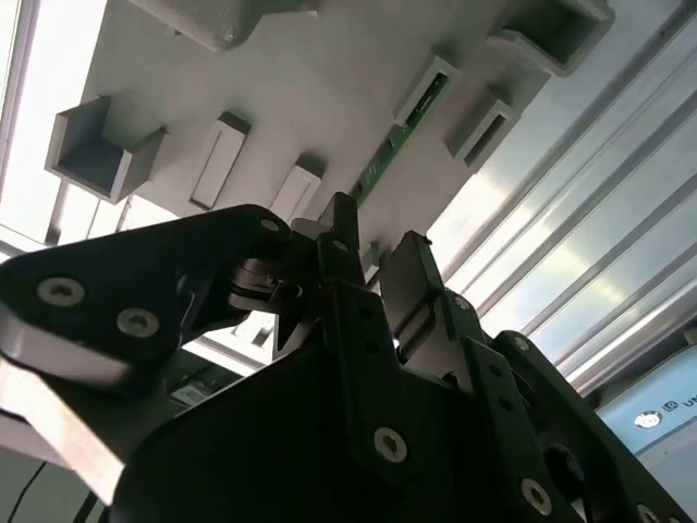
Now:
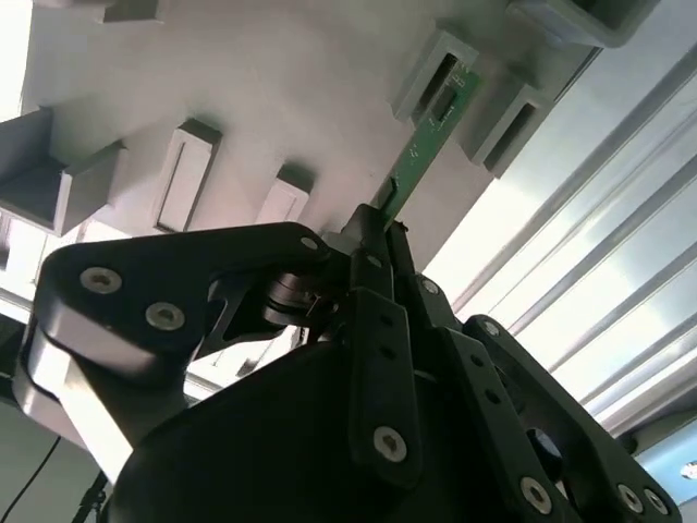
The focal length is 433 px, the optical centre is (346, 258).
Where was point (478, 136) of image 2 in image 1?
[461, 138]
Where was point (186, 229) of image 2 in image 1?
[215, 204]
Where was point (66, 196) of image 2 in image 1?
[126, 169]
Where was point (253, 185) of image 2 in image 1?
[274, 170]
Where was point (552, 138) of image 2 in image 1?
[521, 142]
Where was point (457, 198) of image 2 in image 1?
[443, 188]
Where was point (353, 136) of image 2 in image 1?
[359, 133]
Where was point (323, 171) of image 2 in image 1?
[333, 161]
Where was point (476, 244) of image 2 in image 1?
[457, 227]
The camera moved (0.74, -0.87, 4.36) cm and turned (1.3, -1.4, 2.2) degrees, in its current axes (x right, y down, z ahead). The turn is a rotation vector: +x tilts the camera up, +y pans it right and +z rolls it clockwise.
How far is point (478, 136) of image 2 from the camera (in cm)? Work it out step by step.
In image 1: (461, 138)
Lens distortion: small
Corrected for the turn = (461, 138) rotated by (-1.3, 1.4, -2.2) degrees = (467, 143)
Shift in x = 467 - 478 = -11 px
Pixels from centre = 467 - 346 = 121 px
Depth = (focal length × move right - pixels from centre × move ahead) / shift = (433 × 0.74 - 121 × 4.36) / (-11) = (320.42 - 527.56) / (-11) = -207.14 / (-11) = 18.8 cm
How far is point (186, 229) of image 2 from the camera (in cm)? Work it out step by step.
In image 1: (215, 204)
Lens distortion: small
Corrected for the turn = (215, 204) rotated by (-1.3, 1.4, -2.2) degrees = (225, 219)
Shift in x = 225 - 186 = 39 px
Pixels from centre = 225 - 346 = -121 px
Depth = (focal length × move right - pixels from centre × move ahead) / shift = (433 × 0.74 - (-121) × 4.36) / 39 = (320.42 - (-527.56)) / 39 = 847.98 / 39 = 21.7 cm
